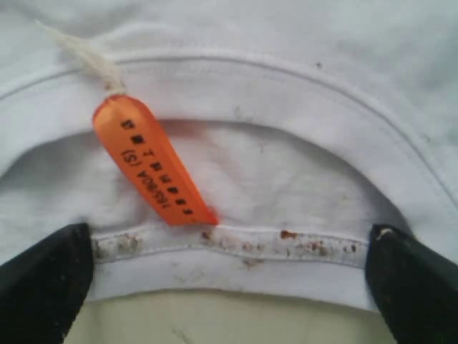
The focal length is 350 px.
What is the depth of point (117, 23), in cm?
9.6
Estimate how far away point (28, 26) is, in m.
0.100
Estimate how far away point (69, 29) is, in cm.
9.8
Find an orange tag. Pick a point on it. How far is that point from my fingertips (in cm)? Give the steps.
Where the fingertips would meet: at (232, 250), depth: about 12.0 cm
Orange tag: at (129, 132), depth: about 9.9 cm
Forward = object depth - fingertip depth = 9.9 - 12.0 = -2.1 cm
Right of the fingertips: about -2.9 cm
Down from the fingertips: about -3.9 cm
Total distance = sqrt(forward^2 + right^2 + down^2) = sqrt((-2.1)^2 + (-2.9)^2 + (-3.9)^2) = 5.3 cm
